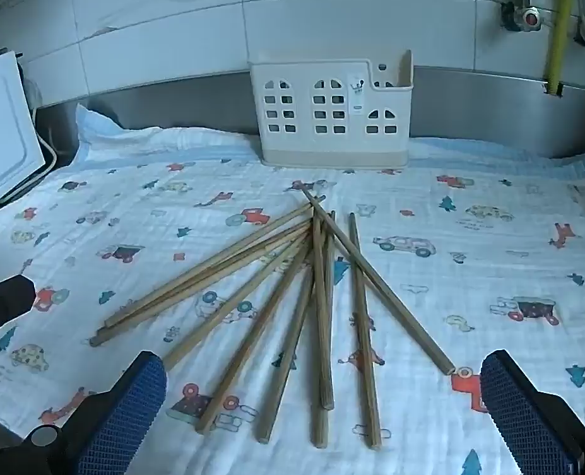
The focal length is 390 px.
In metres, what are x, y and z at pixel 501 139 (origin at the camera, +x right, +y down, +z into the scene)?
(0.301, -0.146, 0.494)

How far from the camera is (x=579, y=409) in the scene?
177 mm

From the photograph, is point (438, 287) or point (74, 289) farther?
point (74, 289)

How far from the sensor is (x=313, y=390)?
229 mm

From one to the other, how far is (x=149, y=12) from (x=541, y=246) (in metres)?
0.632

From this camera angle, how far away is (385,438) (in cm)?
19.4

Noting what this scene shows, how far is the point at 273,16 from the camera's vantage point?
19.57 inches

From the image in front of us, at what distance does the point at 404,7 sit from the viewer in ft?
1.474

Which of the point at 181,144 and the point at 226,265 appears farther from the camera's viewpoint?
the point at 181,144

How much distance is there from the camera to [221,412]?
21.9cm

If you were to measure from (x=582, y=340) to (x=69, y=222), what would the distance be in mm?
562

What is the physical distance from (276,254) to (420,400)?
18.5 cm

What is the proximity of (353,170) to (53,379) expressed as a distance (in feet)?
1.313

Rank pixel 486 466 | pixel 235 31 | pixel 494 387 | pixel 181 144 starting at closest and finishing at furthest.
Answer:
pixel 494 387 < pixel 486 466 < pixel 235 31 < pixel 181 144

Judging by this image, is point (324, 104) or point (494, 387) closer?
point (494, 387)

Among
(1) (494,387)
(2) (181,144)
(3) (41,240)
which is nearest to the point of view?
(1) (494,387)

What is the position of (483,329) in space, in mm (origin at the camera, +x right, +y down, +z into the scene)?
(135, 66, 248)

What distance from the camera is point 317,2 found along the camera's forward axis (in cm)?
47.3

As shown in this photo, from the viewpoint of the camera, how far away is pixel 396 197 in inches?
16.20

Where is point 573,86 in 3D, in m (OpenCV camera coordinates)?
(0.404, -0.225, 0.424)

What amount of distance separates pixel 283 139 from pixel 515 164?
0.316m

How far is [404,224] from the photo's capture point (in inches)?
14.42

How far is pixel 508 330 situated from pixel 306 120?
0.330 meters
